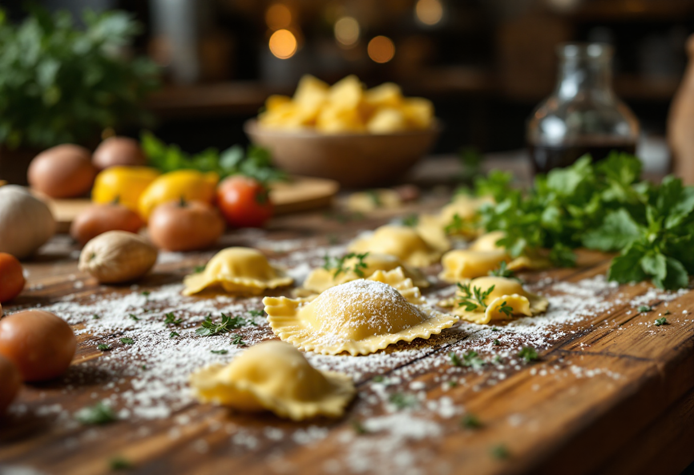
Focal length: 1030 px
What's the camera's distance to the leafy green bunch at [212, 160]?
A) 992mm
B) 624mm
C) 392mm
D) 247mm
A) 992mm
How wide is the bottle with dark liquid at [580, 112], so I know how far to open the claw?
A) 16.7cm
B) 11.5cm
B) 11.5cm
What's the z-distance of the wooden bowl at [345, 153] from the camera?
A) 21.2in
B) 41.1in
B) 41.1in
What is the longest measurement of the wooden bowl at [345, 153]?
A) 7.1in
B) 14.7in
A) 7.1in
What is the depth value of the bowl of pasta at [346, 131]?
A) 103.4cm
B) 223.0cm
A) 103.4cm
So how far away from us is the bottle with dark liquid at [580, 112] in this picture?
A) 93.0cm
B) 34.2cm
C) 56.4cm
A) 93.0cm
